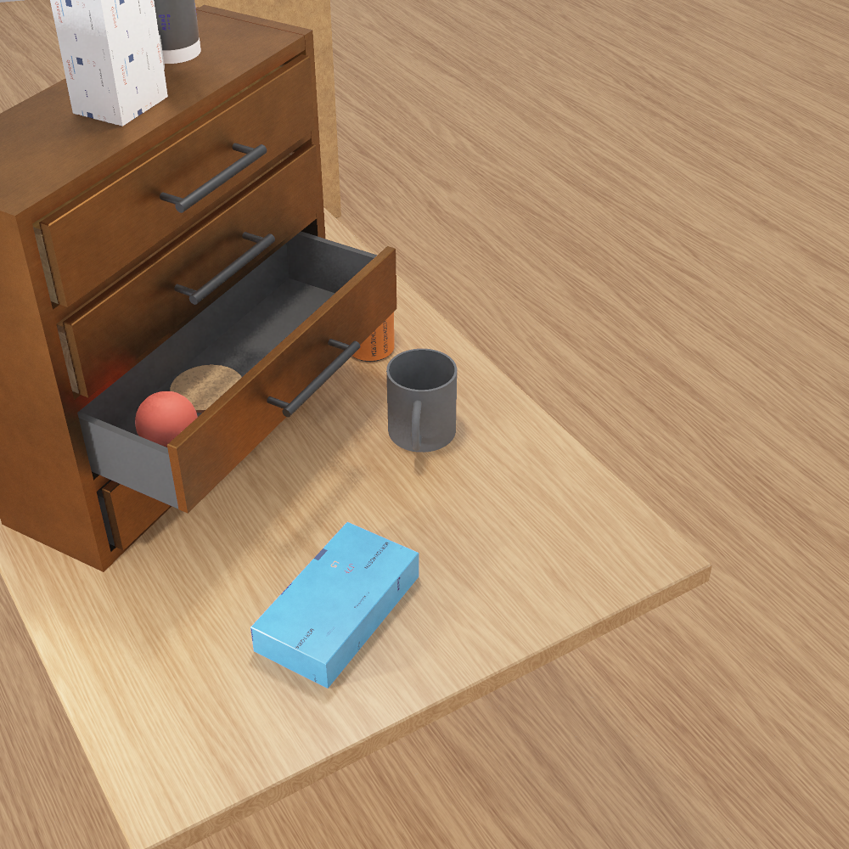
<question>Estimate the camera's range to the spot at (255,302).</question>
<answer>approximately 1.55 meters</answer>
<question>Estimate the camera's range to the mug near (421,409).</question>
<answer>approximately 1.49 meters</answer>
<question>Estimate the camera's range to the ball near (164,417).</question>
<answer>approximately 1.29 meters</answer>
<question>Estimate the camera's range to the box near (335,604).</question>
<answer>approximately 1.29 meters</answer>
